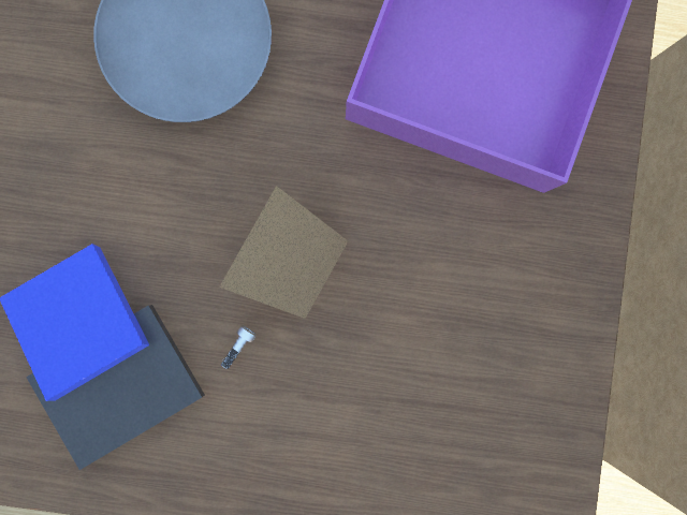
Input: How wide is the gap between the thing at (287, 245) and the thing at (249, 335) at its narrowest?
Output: 1.1 inches
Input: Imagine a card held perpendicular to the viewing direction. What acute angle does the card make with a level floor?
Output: 2°
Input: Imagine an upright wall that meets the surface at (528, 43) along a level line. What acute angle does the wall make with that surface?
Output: 90°
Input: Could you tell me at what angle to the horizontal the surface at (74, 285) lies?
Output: 11°
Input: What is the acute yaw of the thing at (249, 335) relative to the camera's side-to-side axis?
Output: 56°
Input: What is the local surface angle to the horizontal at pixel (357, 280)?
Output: 0°
